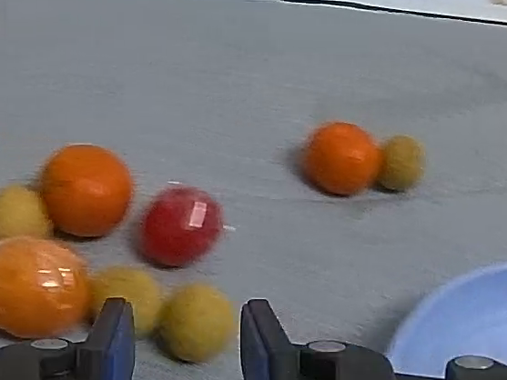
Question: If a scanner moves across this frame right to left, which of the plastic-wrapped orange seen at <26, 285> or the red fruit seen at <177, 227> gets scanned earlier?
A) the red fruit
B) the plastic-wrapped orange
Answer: A)

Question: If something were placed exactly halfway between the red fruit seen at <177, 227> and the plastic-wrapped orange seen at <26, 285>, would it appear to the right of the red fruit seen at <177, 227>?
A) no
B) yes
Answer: A)

